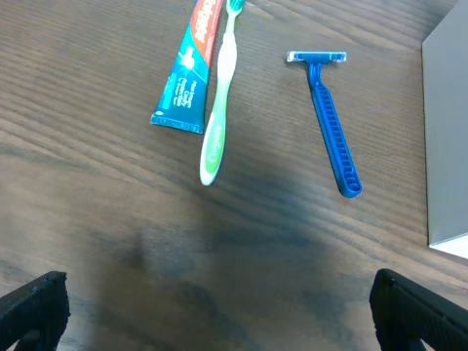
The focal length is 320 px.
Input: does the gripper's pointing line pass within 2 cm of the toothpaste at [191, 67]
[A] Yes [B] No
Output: B
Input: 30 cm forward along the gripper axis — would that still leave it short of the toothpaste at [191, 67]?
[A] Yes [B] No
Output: B
